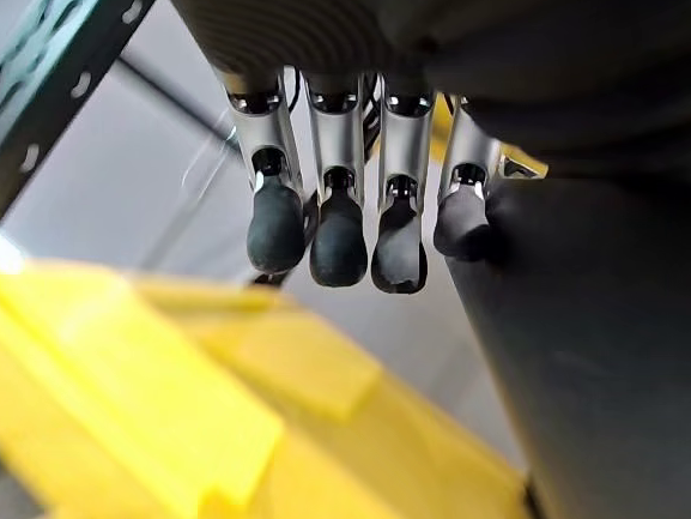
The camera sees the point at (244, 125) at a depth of 0.113 m.
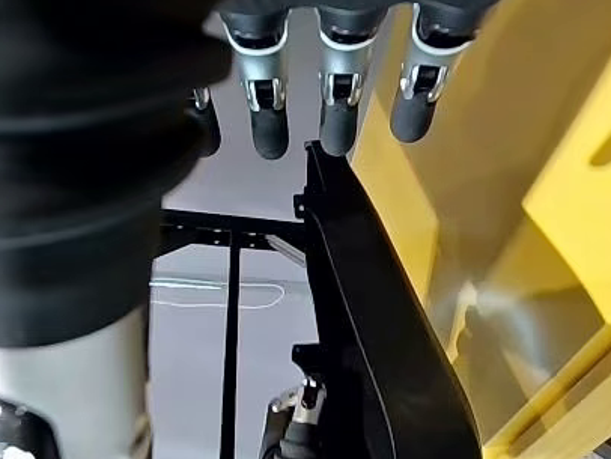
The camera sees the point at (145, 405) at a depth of 0.094 m.
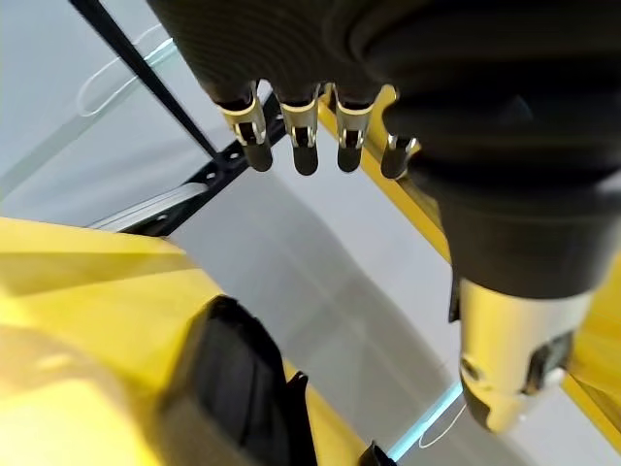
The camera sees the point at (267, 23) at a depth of 0.071 m.
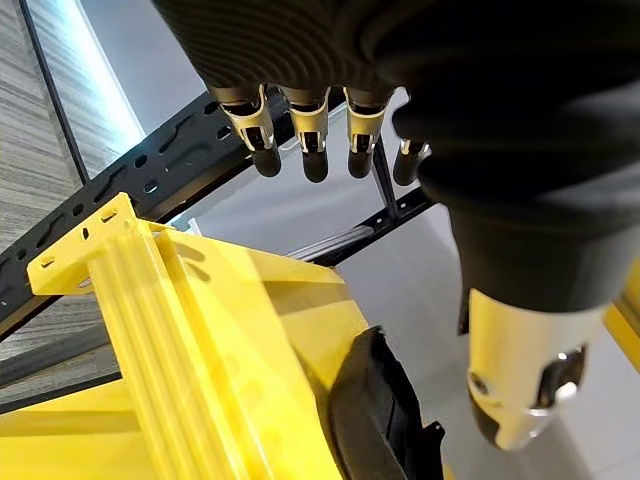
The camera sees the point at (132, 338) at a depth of 0.186 m.
